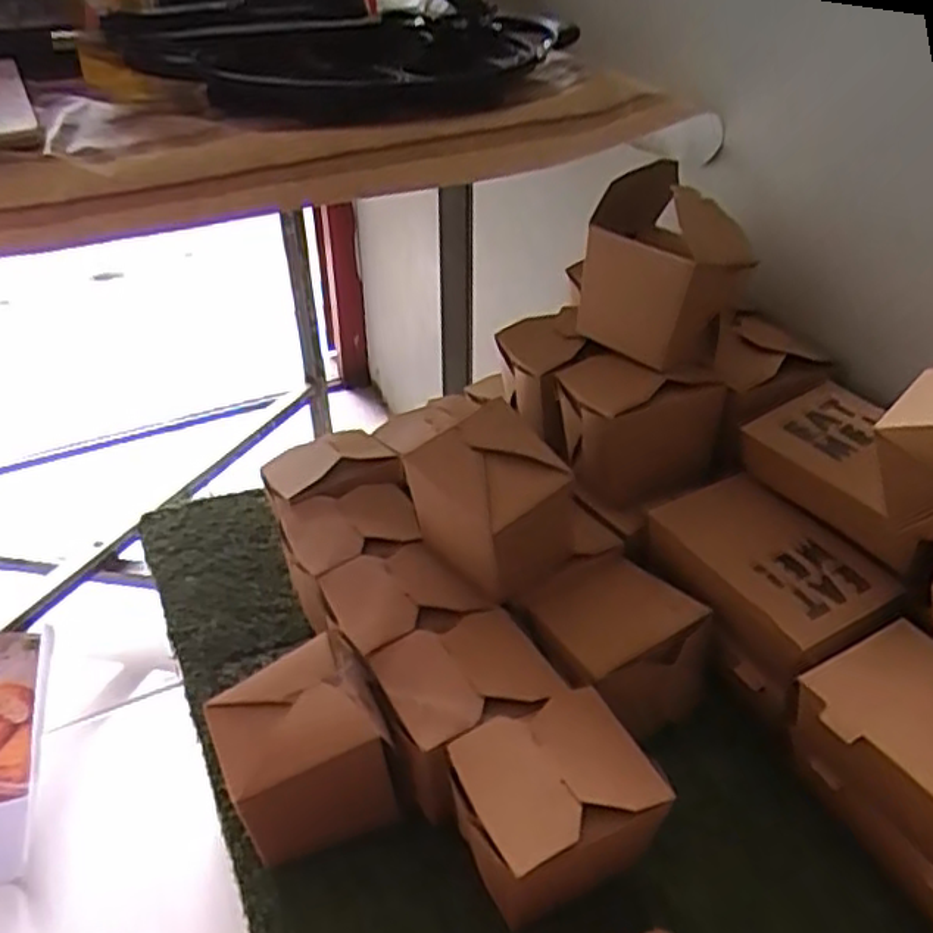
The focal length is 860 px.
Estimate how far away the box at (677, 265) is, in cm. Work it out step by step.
Edges: (676, 164), (583, 337)
True size ≈ 14.0 cm
Size in the image = sqrt((676 - 583)^2 + (337 - 164)^2) = 196 px
Depth = focal length * true size / size in the image = 860 * 14.0 / 196 = 61.4 cm
